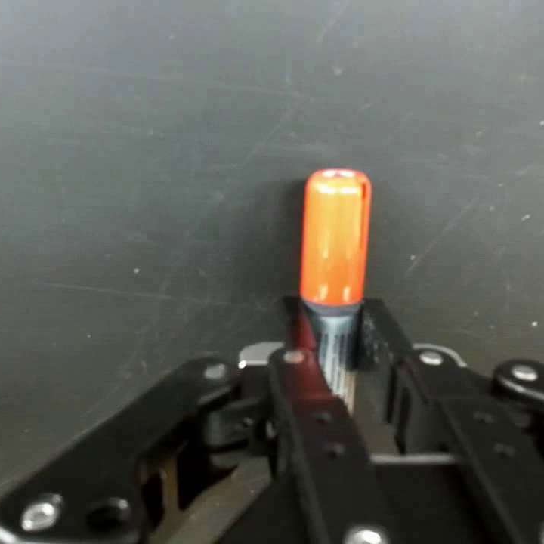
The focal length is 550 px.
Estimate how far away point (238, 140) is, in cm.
16.4
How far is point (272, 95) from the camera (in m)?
0.160
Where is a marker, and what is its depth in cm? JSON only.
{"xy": [337, 187], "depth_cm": 15.0}
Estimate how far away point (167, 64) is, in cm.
15.5
